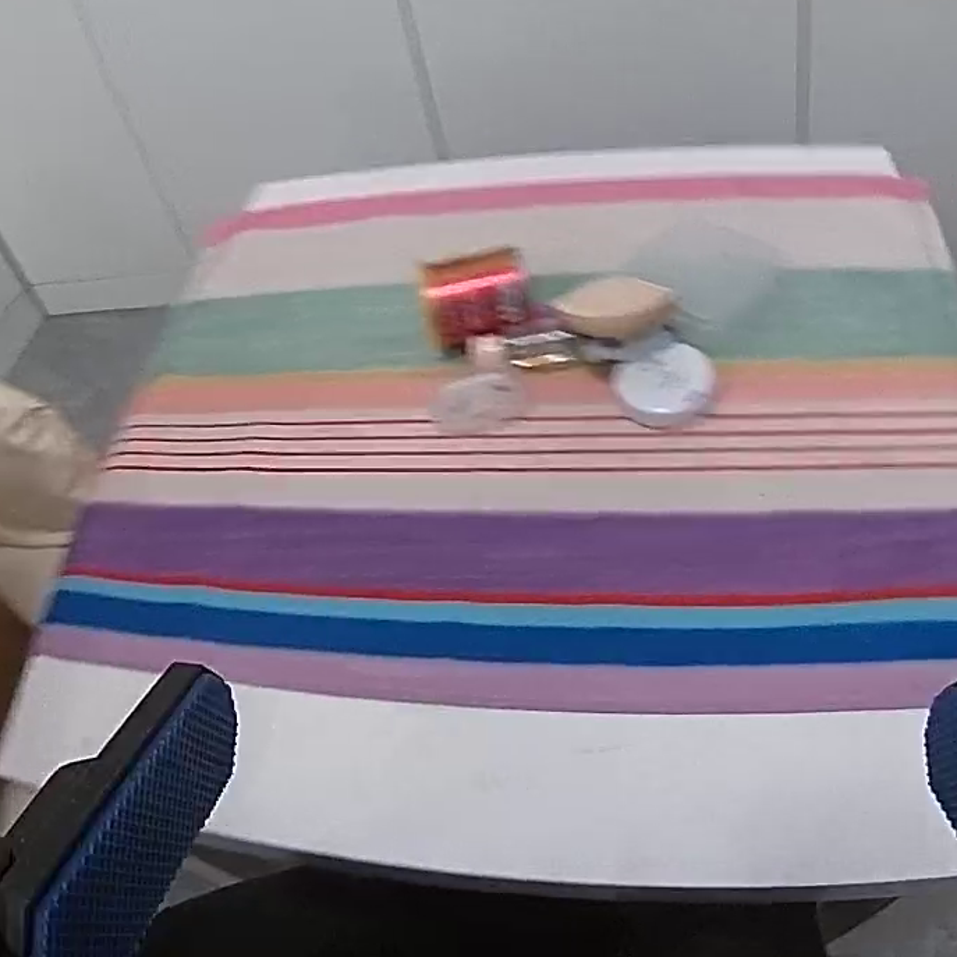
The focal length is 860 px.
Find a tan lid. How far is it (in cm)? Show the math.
Pixel: (612, 307)
Edges: (553, 310), (676, 310)
Size in pixels = 676 − 553 = 123 px
Physical size ≈ 6.9 cm
Depth = focal length × physical size ÷ size in pixels = 860 × 6.9 ÷ 123 = 48.2 cm
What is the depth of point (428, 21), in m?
0.919
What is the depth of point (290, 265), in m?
0.619
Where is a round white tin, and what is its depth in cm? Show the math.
Pixel: (663, 387)
Edges: (616, 400), (714, 370)
Size in pixels = √((714 − 616)² + (400 − 370)²) = 102 px
Physical size ≈ 5.9 cm
Depth = focal length × physical size ÷ size in pixels = 860 × 5.9 ÷ 102 = 49.7 cm
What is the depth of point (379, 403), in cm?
51.4
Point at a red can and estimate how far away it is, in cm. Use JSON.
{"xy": [475, 298], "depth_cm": 49.4}
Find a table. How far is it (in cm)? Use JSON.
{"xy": [574, 782], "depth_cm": 35.6}
